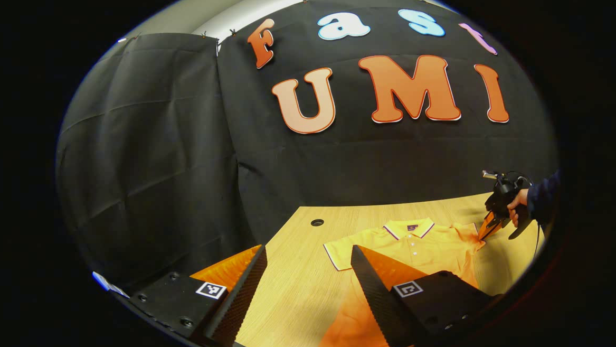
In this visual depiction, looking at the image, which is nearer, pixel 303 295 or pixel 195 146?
pixel 303 295

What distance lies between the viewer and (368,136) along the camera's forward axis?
659mm

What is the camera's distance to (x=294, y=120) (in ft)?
2.504

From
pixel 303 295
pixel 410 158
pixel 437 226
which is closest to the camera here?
pixel 303 295

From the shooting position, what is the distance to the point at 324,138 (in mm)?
741

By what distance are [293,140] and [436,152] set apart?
0.668 meters

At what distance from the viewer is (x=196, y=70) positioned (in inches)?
26.56

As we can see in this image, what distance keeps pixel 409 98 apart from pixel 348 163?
42.4 centimetres

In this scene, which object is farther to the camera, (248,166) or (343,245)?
(248,166)

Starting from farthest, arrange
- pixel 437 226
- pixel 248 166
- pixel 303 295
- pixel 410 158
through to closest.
1. pixel 248 166
2. pixel 410 158
3. pixel 437 226
4. pixel 303 295

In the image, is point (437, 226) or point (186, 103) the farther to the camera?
point (186, 103)

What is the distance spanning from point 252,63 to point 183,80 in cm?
41.9

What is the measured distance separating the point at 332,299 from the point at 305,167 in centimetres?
66.1

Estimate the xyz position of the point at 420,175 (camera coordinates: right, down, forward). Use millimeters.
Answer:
(497, 9, 624)

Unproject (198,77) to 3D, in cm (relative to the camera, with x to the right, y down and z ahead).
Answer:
(-65.8, -65.8, 70.0)

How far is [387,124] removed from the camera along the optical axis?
605mm

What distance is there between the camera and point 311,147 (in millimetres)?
782

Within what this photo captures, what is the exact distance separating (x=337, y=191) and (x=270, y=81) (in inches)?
28.55

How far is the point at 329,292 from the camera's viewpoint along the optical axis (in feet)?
1.098

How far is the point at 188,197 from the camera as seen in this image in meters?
0.665

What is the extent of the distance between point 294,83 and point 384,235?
0.821 metres

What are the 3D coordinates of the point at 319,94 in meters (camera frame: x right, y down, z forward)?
(0.051, -0.396, 0.668)

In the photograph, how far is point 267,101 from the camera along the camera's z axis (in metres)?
0.783
